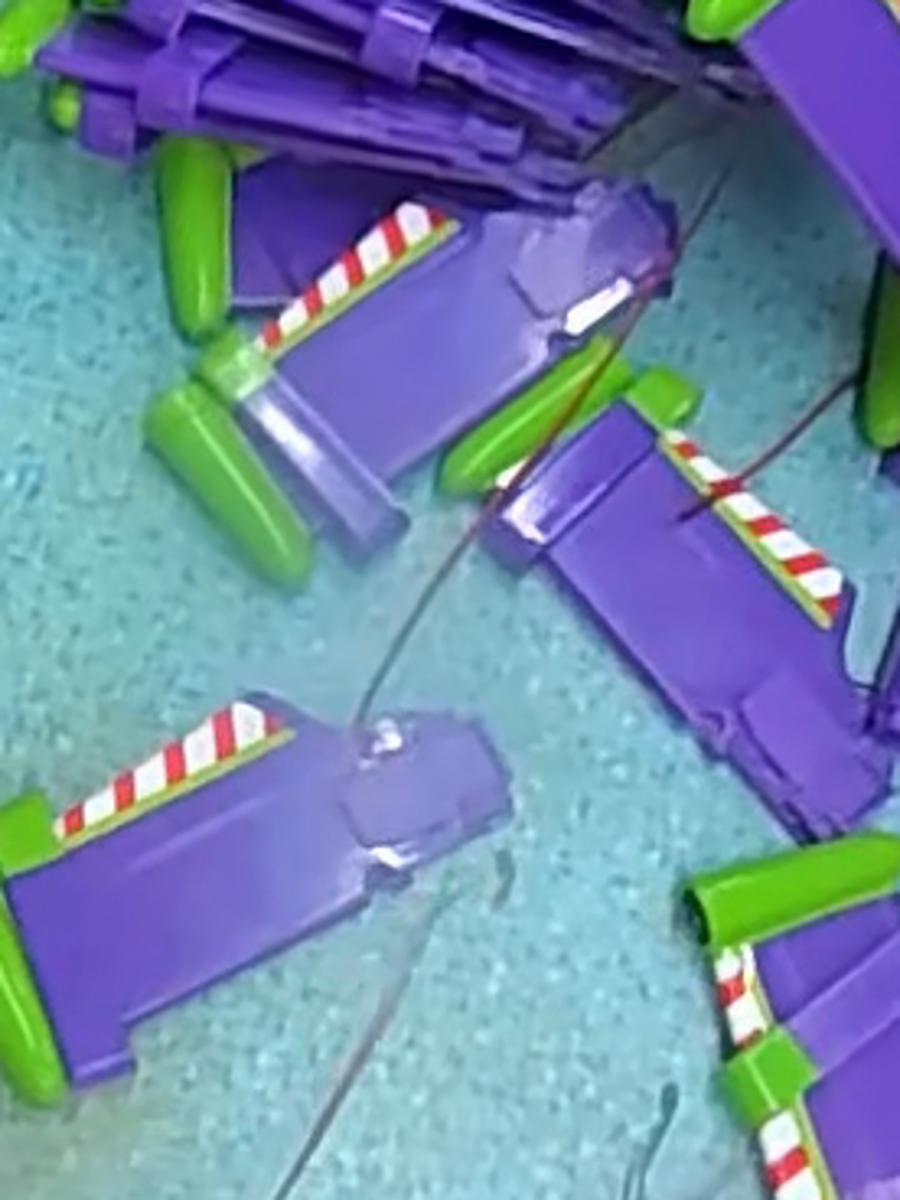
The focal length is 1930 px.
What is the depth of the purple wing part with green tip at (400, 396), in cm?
33.2
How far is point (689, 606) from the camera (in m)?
0.316
